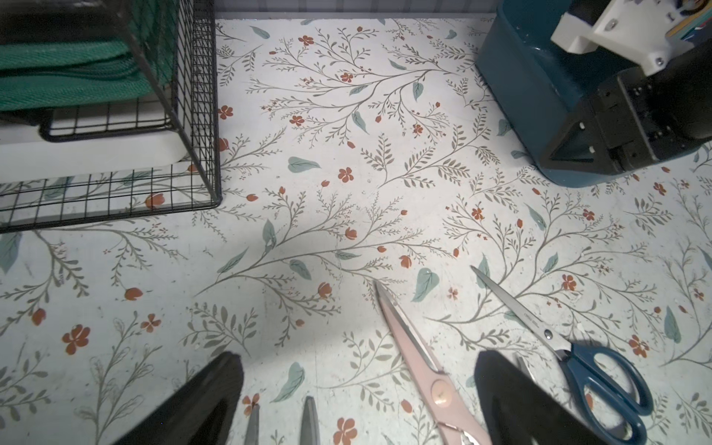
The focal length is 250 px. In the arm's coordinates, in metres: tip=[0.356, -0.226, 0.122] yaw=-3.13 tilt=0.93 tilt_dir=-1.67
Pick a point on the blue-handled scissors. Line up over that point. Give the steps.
Blue-handled scissors: pixel (584, 374)
Where the gripper would land: (336, 357)
Gap right in the picture ≈ 0.204 m
Gap up in the picture ≈ -0.013 m
Picture right, in the arm's axes = (cos(yaw), sin(yaw)) = (cos(-3.13), sin(-3.13)) = (-1.000, -0.012)
Picture up, in the arm's axes = (-sin(yaw), cos(yaw)) = (0.012, -1.000)
Move = gap right × picture right + gap up × picture up = 0.204 × (-1.000, -0.012) + (-0.013) × (0.012, -1.000) = (-0.204, 0.011) m
New position = tip + move = (0.356, -0.226) + (-0.204, 0.011) = (0.152, -0.215) m
Distance to move = √((-0.204)² + 0.011²) = 0.204 m
Lined up before the move (within 0.02 m)? 0.204 ≥ 0.02, so no
